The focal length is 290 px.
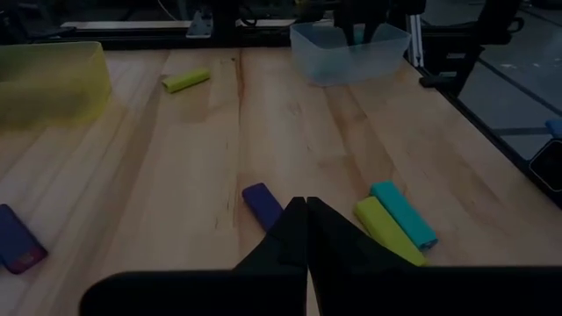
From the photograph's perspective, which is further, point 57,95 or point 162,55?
point 162,55

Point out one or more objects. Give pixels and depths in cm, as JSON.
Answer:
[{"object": "purple block", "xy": [261, 201], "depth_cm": 27.7}, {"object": "cyan block", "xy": [403, 213], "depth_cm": 26.6}, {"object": "lime block", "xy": [385, 230], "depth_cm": 25.3}]

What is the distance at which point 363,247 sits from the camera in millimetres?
66

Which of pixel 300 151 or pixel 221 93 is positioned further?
pixel 221 93

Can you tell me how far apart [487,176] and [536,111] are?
226.6cm

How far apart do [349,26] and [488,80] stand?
246.4cm

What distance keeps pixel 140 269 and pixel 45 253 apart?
0.087 m

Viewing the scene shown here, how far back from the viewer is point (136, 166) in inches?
12.86

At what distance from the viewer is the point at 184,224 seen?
0.270 m

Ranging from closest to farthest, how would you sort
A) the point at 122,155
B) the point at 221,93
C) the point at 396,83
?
the point at 122,155
the point at 221,93
the point at 396,83

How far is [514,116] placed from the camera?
1.904 metres

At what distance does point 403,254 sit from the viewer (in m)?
0.237

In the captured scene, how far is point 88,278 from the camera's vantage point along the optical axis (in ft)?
0.753

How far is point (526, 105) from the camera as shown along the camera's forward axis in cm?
201.8

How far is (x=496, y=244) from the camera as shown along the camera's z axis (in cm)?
26.1

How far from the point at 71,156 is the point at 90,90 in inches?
3.87

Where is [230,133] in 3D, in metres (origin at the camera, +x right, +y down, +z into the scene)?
(-0.069, -0.035, 0.376)

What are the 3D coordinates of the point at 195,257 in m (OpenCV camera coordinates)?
(-0.076, 0.084, 0.245)
